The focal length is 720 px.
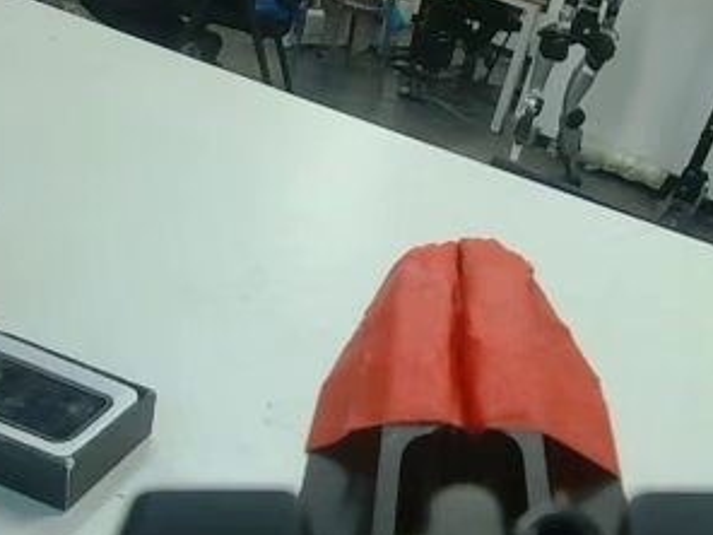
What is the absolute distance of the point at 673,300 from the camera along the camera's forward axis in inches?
20.85

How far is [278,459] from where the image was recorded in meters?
0.298

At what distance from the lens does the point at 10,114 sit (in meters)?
0.568

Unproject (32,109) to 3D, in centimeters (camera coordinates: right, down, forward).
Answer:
(-24.0, -11.7, 58.8)

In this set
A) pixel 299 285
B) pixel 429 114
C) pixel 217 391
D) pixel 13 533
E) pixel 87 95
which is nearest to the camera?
pixel 13 533

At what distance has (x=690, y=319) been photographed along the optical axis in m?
0.503

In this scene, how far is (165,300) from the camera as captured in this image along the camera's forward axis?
389 mm

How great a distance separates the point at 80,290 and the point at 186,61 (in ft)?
1.591

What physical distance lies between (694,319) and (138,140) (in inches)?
17.28

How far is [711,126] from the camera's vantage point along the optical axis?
2861 millimetres

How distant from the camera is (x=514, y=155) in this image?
11.094ft

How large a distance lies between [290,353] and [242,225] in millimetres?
144

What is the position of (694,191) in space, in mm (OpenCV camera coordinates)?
(1465, -334, 2992)

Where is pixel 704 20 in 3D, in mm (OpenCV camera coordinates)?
(1510, -1076, 3044)

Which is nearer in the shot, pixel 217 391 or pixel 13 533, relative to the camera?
pixel 13 533

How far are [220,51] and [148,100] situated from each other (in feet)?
8.078

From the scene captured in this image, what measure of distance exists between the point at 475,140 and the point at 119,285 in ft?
10.341

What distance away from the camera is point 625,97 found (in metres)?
3.302

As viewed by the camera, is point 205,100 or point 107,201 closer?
point 107,201

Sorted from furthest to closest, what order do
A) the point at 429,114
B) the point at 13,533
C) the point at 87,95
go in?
the point at 429,114
the point at 87,95
the point at 13,533

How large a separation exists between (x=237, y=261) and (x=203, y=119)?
26.1 cm

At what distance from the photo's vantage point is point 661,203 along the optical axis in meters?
3.190
